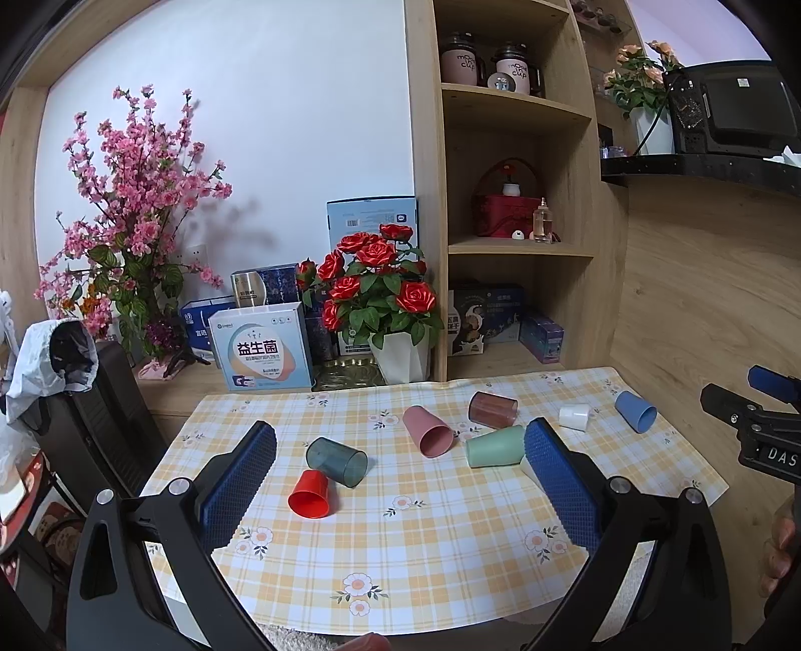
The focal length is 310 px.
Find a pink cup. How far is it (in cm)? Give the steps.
Location: (435, 443)
Edge pixels: (412, 439), (441, 420)
Span in the image = √((441 - 412)² + (439 - 420)²) = 35 px
True span ≈ 6.5 cm
Depth = focal length · true span / span in the image = 310 · 6.5 / 35 = 57.6 cm
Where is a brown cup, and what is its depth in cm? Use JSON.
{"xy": [496, 412], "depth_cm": 60.1}
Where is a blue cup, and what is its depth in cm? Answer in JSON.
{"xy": [638, 412], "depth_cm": 52.5}
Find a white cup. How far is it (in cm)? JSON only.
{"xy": [574, 416], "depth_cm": 56.8}
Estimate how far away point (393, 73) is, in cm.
77.5
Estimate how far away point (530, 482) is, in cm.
47.3
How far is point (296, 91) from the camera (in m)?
0.773
